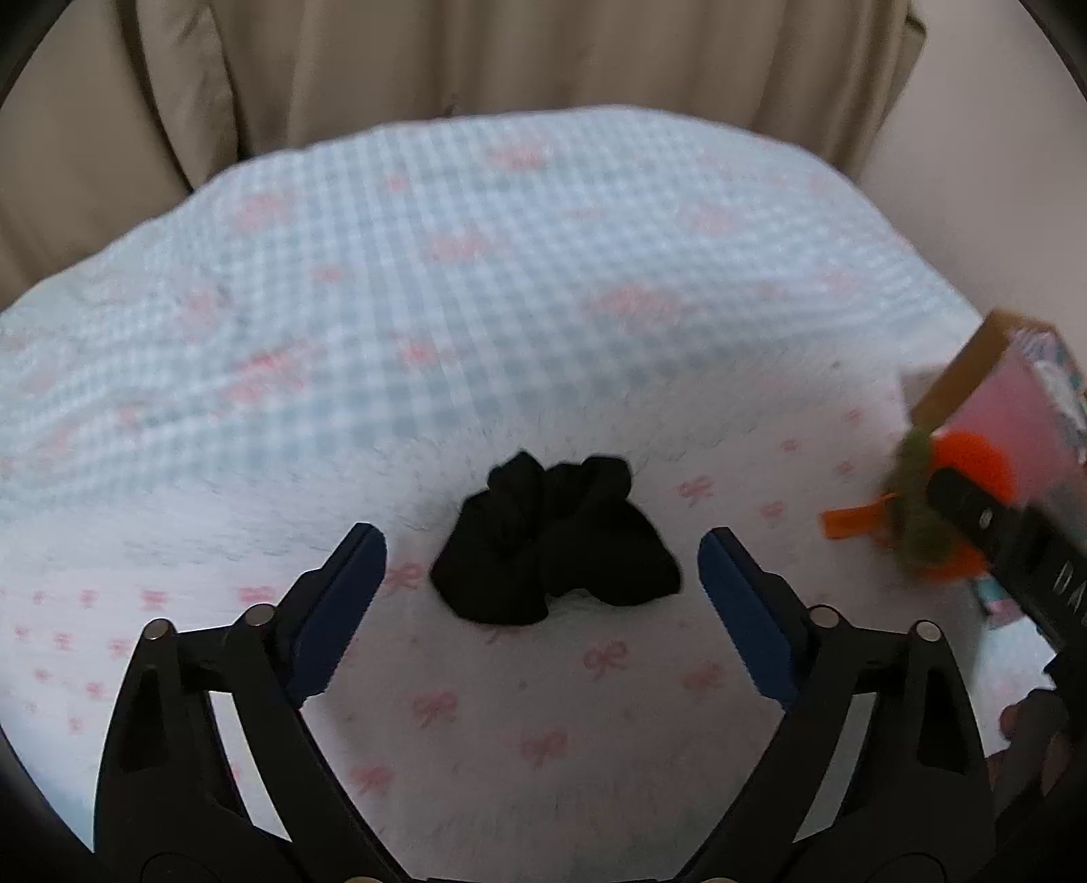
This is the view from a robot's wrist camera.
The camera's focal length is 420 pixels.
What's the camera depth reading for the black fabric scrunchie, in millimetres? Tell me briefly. Looks like 129 mm.
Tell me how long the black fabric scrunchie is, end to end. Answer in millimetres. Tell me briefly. 74 mm, roughly.
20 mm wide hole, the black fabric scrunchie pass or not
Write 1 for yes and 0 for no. 0
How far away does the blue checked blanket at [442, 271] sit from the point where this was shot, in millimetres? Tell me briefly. Estimated at 238 mm.
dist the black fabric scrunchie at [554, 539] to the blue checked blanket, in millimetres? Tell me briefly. About 180 mm, straight-line.
